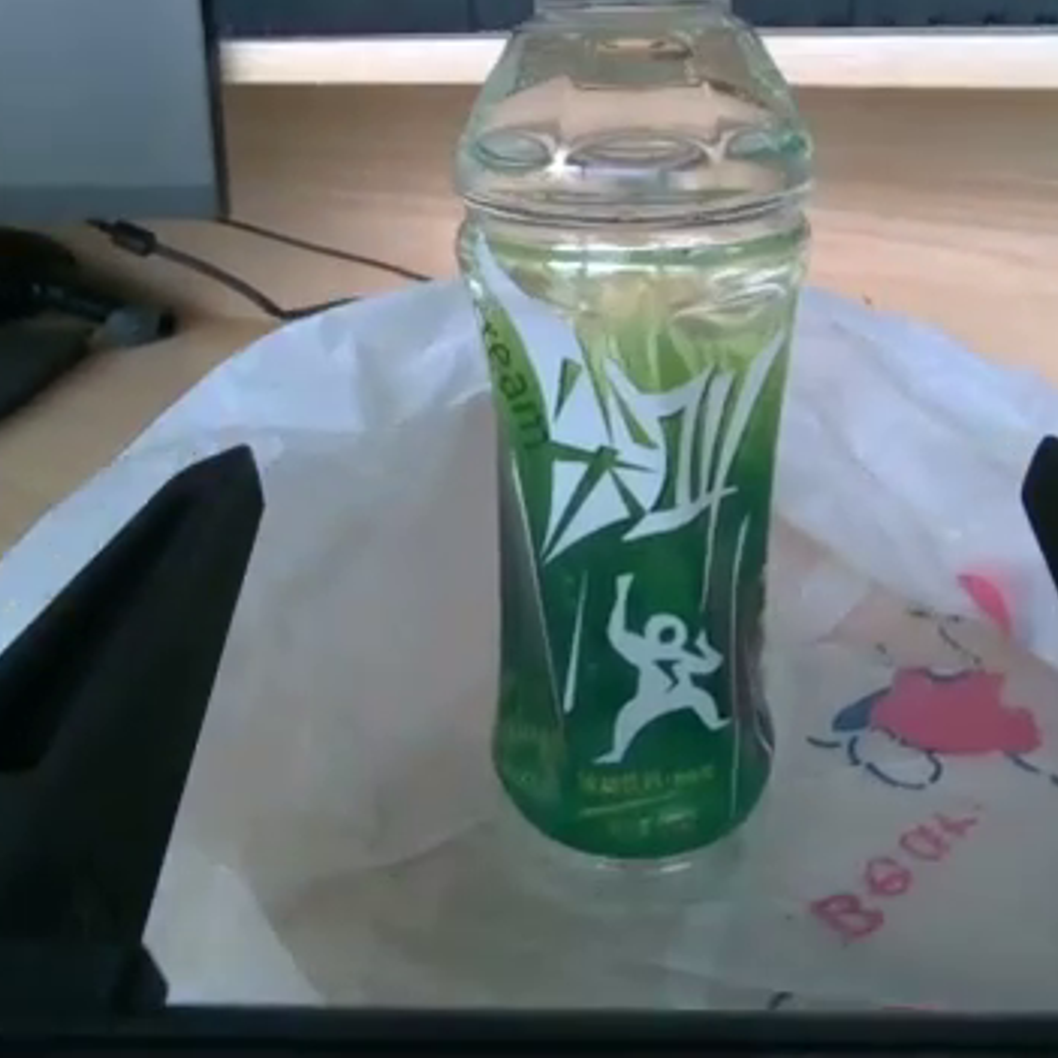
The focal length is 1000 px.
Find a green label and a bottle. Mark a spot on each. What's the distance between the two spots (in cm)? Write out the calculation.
Green label: pixel (637, 399), depth ≈ 18.2 cm
Bottle: pixel (631, 158), depth ≈ 16.4 cm
Difference across the image ≈ 3.8 cm
Depth difference = 18.2 - 16.4 = 1.8 cm
Total distance = √(difference across the image² + depth difference²) = √(3.8² + 1.8²) = 4.2 cm
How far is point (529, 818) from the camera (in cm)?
24.3
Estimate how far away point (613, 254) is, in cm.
16.9
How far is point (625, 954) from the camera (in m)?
0.232
